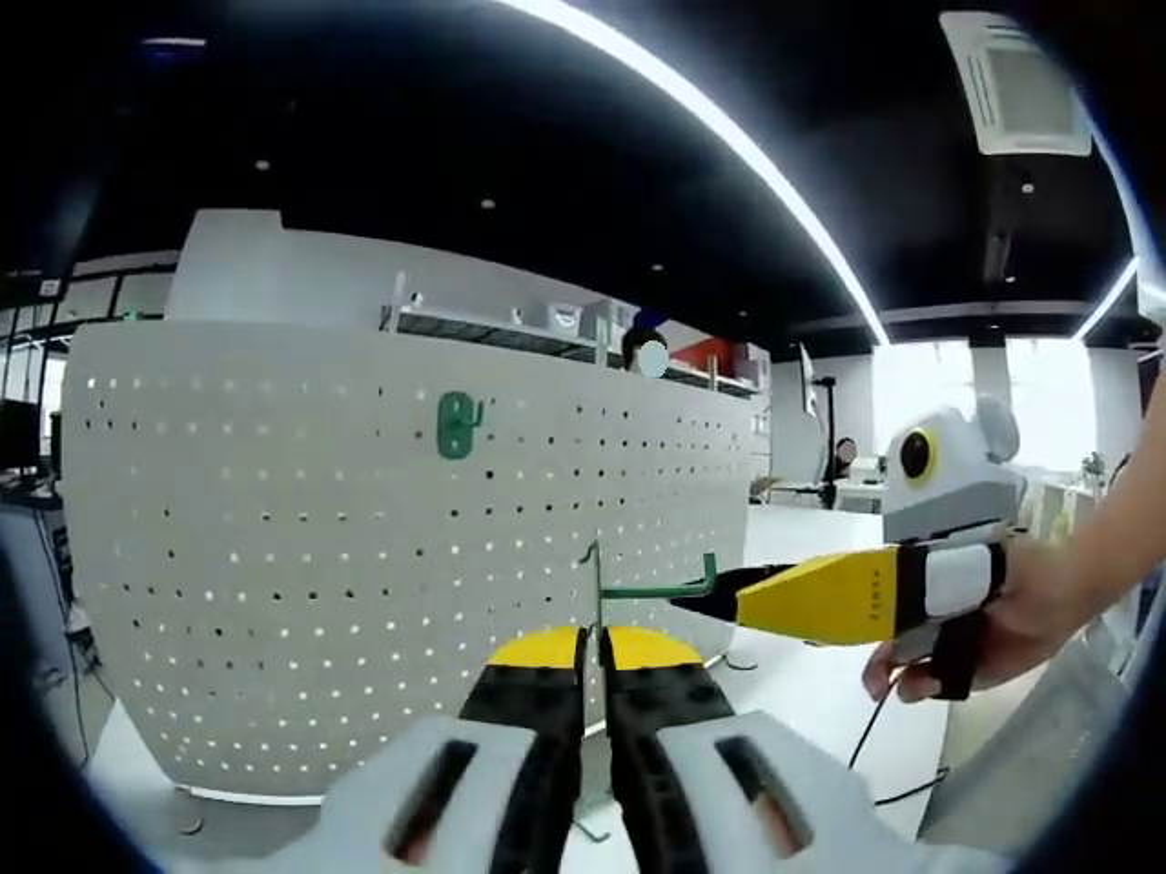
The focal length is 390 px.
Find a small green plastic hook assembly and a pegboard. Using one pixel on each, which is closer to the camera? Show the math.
Small green plastic hook assembly: pixel (460, 417), depth: about 24.9 cm
Pegboard: pixel (301, 583), depth: about 17.9 cm
Comparison: 17.9 < 24.9
Answer: pegboard
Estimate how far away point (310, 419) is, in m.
0.187
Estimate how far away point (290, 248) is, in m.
1.818
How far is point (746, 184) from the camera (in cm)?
213.7
